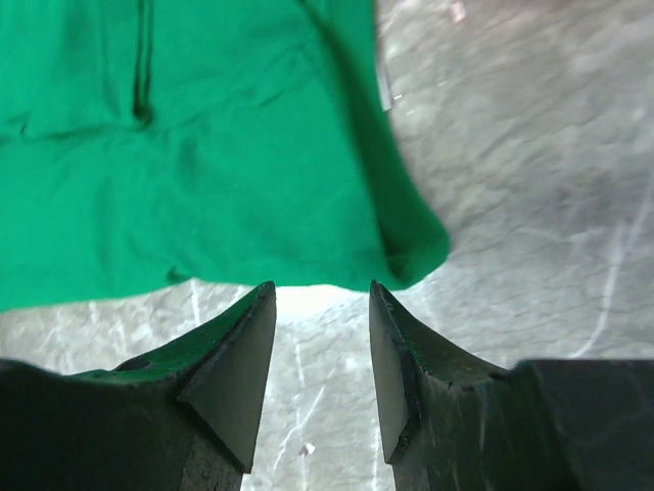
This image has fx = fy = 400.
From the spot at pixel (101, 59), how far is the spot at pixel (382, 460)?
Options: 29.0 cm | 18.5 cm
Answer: 29.0 cm
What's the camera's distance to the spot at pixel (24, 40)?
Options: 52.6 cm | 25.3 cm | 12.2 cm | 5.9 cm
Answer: 25.3 cm
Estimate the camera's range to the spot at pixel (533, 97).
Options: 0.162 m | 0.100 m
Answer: 0.162 m
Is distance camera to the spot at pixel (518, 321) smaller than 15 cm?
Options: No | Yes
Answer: No
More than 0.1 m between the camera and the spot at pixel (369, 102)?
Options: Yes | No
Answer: Yes
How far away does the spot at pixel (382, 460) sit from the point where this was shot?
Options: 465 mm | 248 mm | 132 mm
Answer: 248 mm
